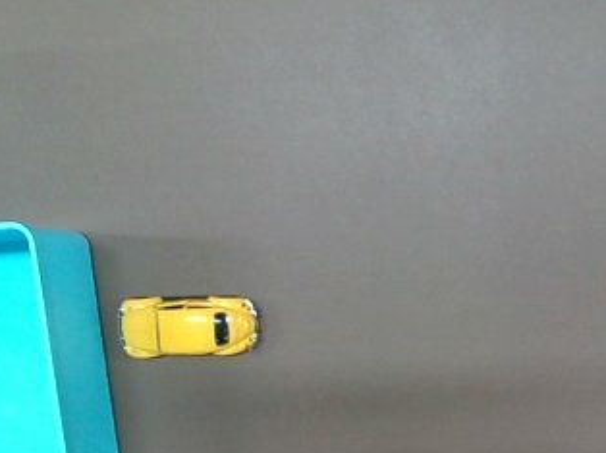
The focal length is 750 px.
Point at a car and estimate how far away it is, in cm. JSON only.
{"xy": [163, 326], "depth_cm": 56.7}
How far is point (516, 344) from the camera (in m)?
0.59
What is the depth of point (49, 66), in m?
0.57
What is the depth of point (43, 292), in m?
0.50
